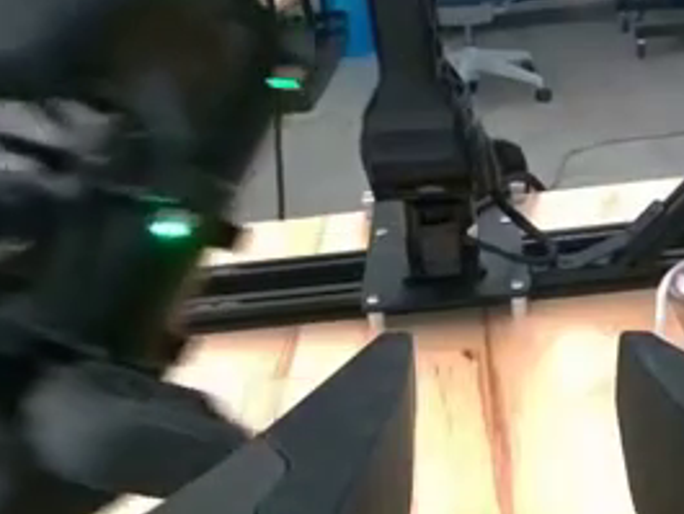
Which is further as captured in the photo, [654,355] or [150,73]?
[150,73]

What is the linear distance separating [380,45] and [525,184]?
11.29 inches

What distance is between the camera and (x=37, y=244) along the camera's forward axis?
0.768 feet

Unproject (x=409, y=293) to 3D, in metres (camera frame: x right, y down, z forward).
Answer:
(0.052, 0.027, 0.632)

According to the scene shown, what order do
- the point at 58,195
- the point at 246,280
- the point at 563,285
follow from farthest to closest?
1. the point at 246,280
2. the point at 563,285
3. the point at 58,195

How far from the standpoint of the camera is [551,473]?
479 mm

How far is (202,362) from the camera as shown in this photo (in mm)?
642

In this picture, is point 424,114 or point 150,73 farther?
point 424,114

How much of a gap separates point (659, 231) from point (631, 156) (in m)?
2.246

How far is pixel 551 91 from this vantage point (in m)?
3.260

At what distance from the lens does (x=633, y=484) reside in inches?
3.78

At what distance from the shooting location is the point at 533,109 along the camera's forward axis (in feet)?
10.504

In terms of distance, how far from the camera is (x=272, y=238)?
2.538 ft

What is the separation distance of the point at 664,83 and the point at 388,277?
117.23 inches

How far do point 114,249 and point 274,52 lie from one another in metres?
0.078

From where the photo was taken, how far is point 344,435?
7.7 cm

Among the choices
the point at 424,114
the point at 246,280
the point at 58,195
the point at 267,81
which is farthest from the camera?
the point at 246,280

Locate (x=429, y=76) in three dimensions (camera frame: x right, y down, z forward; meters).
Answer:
(0.059, -0.119, 0.543)

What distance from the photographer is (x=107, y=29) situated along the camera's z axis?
0.679ft

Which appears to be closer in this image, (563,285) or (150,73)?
(150,73)

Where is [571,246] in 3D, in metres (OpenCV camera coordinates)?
(0.186, -0.008, 0.657)

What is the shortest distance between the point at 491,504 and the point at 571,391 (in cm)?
11.0

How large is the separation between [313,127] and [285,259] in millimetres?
2525
